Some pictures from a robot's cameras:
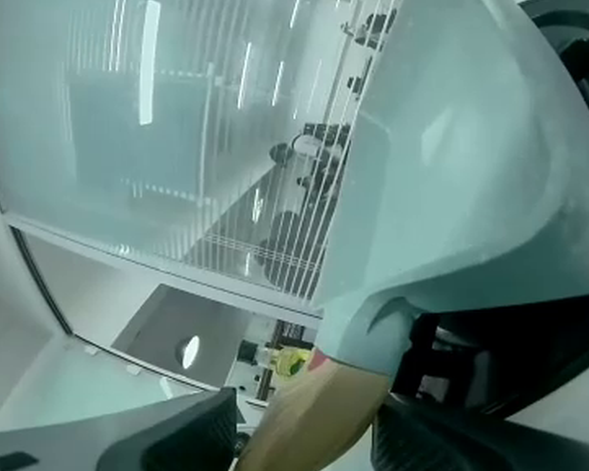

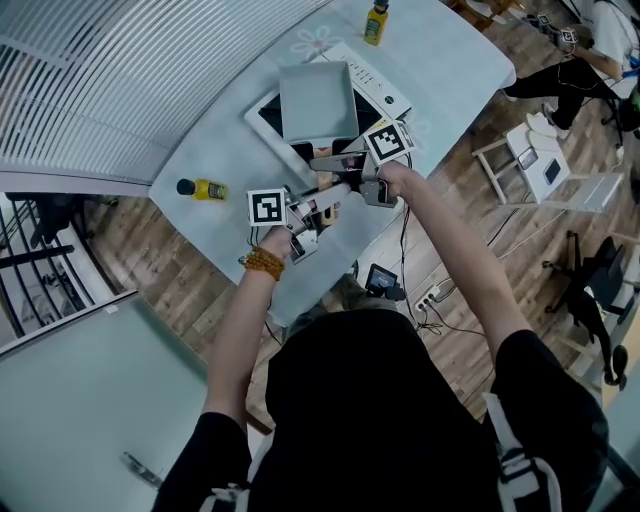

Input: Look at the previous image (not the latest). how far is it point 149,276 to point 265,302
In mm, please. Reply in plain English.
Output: Straight-line distance, point 149,276 to point 265,302: 412 mm.
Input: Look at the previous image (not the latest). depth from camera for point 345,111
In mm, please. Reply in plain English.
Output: Looking through the camera, point 345,111 is about 486 mm away.
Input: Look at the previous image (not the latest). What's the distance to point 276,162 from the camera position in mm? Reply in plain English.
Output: Point 276,162 has a depth from the camera of 567 mm.
